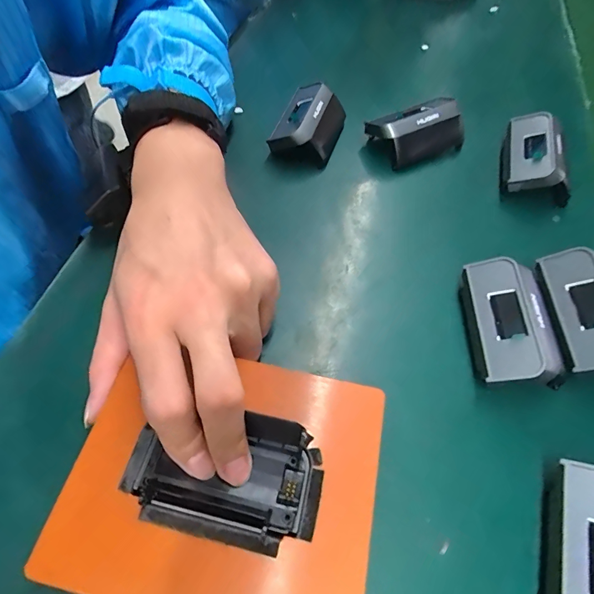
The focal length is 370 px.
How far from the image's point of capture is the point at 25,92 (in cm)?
22.5

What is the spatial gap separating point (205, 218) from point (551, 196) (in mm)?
244

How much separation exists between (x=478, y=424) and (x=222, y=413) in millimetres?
142

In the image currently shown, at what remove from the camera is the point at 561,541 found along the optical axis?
6.29 inches

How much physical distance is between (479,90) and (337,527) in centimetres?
60.0

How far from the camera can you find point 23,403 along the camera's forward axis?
20.5cm

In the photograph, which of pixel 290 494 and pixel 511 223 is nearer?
pixel 290 494

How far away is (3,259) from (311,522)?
0.254m

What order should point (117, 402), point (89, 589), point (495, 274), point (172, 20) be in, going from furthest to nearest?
point (172, 20) > point (495, 274) > point (117, 402) > point (89, 589)

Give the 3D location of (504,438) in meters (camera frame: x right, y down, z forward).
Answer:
(0.110, 0.075, 0.197)

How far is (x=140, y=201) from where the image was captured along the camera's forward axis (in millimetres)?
209

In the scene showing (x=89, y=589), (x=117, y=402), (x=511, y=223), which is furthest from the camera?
(x=511, y=223)

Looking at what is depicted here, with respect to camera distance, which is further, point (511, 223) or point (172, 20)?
point (511, 223)

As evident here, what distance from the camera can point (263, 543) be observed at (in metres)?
0.159

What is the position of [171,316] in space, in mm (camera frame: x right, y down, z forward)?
(-56, 9, 167)

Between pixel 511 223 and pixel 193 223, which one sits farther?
pixel 511 223

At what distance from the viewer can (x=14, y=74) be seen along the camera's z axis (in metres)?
0.220

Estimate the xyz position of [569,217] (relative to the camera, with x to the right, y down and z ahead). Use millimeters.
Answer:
(197, -58, 269)

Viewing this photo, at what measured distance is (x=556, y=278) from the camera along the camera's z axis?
22.2 centimetres

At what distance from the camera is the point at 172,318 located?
6.55 inches

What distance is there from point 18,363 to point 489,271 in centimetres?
28.1

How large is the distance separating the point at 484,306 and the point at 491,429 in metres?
0.067

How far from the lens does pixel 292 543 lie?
0.518ft
